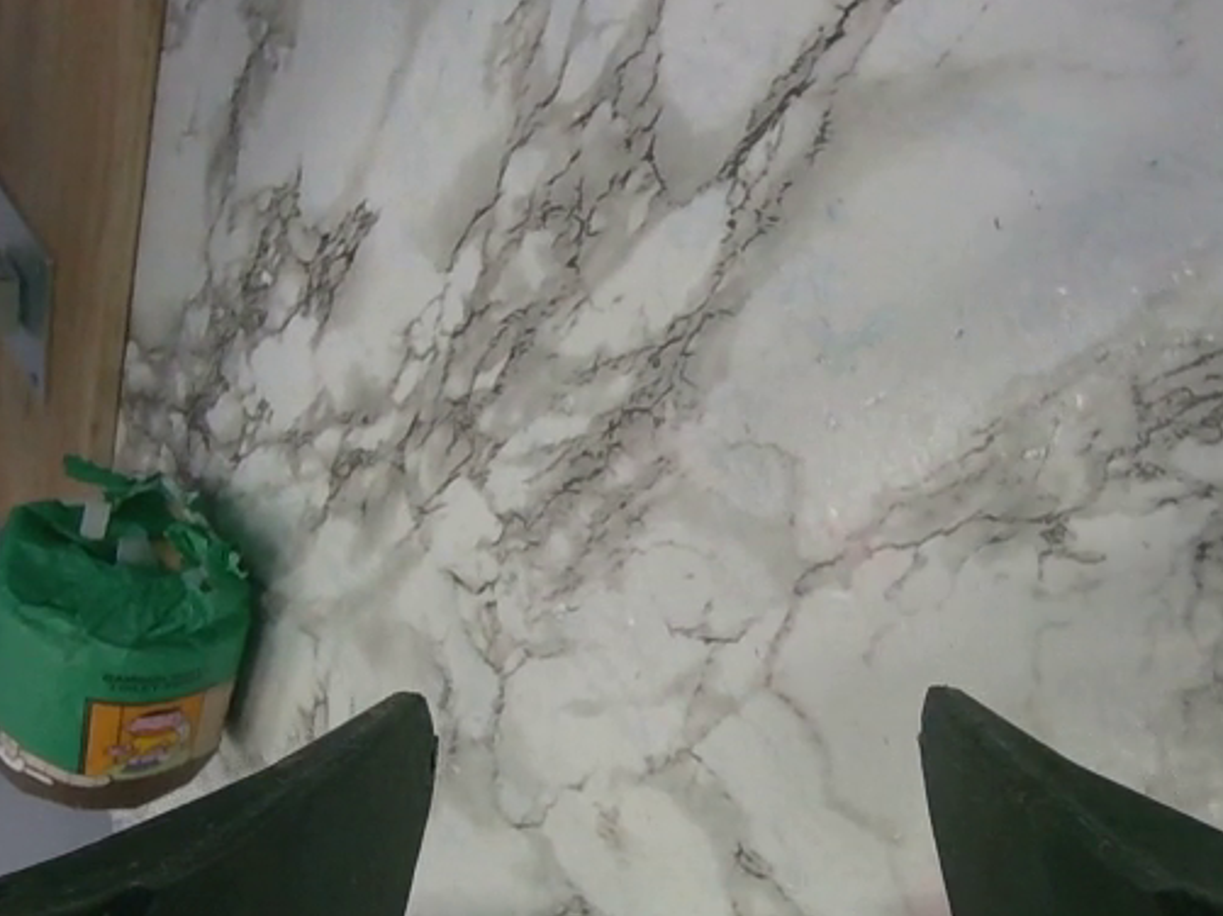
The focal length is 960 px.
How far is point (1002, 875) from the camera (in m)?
0.105
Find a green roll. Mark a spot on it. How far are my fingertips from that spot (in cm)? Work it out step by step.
Where the fingertips would meet: pixel (673, 711), depth ≈ 14.9 cm
Green roll: pixel (118, 602), depth ≈ 41.2 cm
Ahead = object depth - fingertip depth = 41.2 - 14.9 = 26.3 cm
Right of the fingertips ≈ -25.2 cm
Down from the fingertips ≈ -1.2 cm
Total distance = √(ahead² + right² + down²) = √(26.3² + (-25.2)² + (-1.2)²) = 36.4 cm
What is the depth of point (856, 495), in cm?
23.9
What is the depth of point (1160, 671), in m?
0.199
